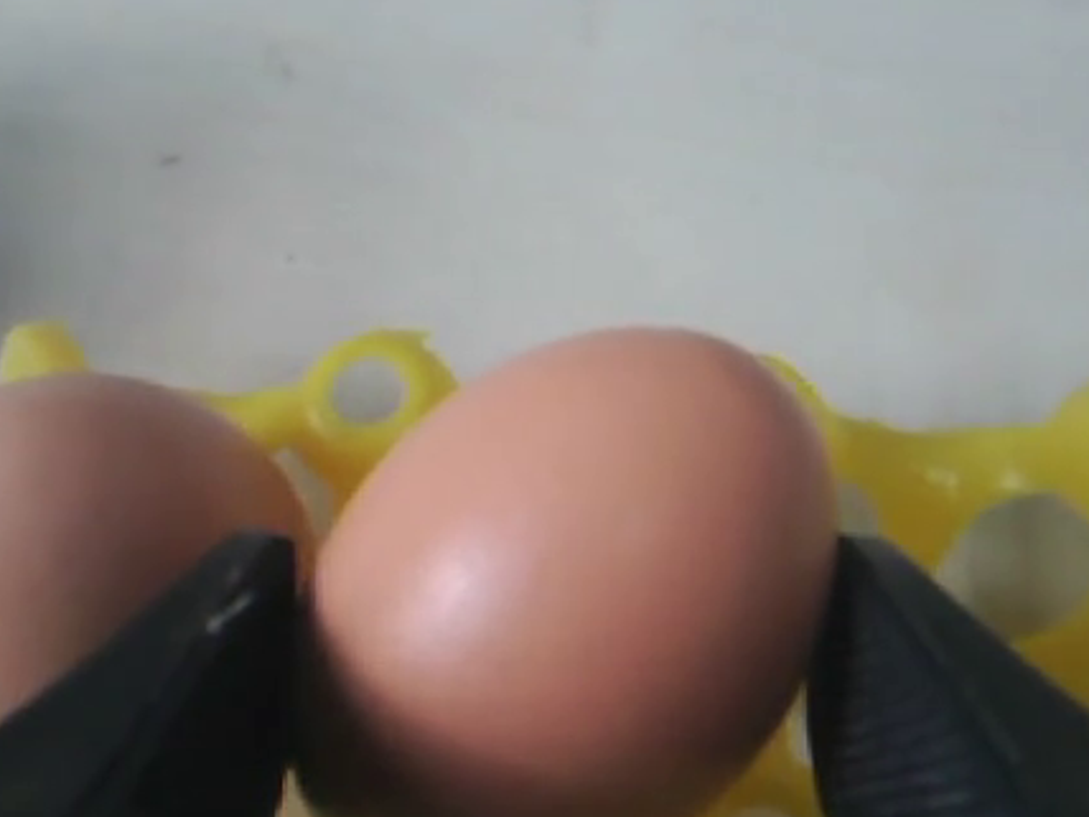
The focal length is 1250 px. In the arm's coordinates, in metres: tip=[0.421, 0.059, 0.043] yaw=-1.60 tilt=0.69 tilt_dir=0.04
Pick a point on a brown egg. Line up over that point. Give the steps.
Brown egg: at (573, 622)
Spot straight below the gripper: (563, 620)
Error right in the picture ≈ 0.002 m
Error up in the picture ≈ -0.002 m
Picture right, in the arm's axes = (cos(yaw), sin(yaw)) = (cos(-1.60), sin(-1.60)) = (-0.029, -1.000)
Picture up, in the arm's axes = (-sin(yaw), cos(yaw)) = (1.000, -0.029)
Move = error right × picture right + error up × picture up = 0.002 × (-0.029, -1.000) + (-0.002) × (1.000, -0.029) = (-0.002, -0.002) m
Target = tip + move = (0.421, 0.059) + (-0.002, -0.002) = (0.419, 0.057) m
Length of the move = √((-0.002)² + (-0.002)²) = 0.003 m
Lined up before the move (within 0.02 m)? 0.003 < 0.02, so yes
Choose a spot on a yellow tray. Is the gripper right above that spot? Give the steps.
Yellow tray: at (980, 495)
Spot straight below the gripper: (563, 620)
Error right in the picture ≈ 0.056 m
Error up in the picture ≈ 0.022 m
Picture right, in the arm's axes = (cos(yaw), sin(yaw)) = (cos(-1.60), sin(-1.60)) = (-0.029, -1.000)
Picture up, in the arm's axes = (-sin(yaw), cos(yaw)) = (1.000, -0.029)
Move = error right × picture right + error up × picture up = 0.056 × (-0.029, -1.000) + 0.022 × (1.000, -0.029) = (0.020, -0.057) m
Target = tip + move = (0.421, 0.059) + (0.020, -0.057) = (0.441, 0.002) m
Length of the move = √(0.020² + (-0.057)²) = 0.060 m
Lined up (within 0.02 m)? 0.060 ≥ 0.02, so no
